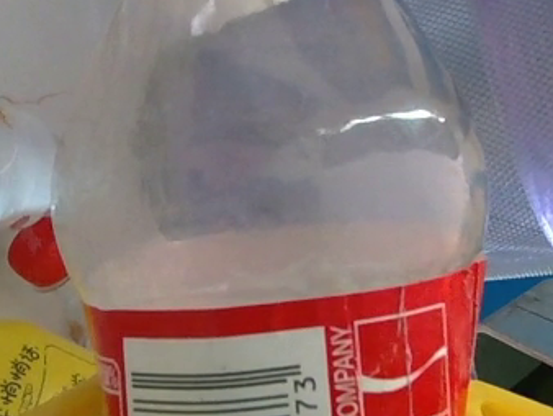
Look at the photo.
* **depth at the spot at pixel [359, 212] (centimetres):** 6.5
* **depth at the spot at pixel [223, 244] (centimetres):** 6.3
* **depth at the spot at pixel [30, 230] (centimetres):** 29.3
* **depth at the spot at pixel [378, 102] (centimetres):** 7.0
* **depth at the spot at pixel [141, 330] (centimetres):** 6.3
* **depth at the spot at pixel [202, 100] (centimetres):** 6.9
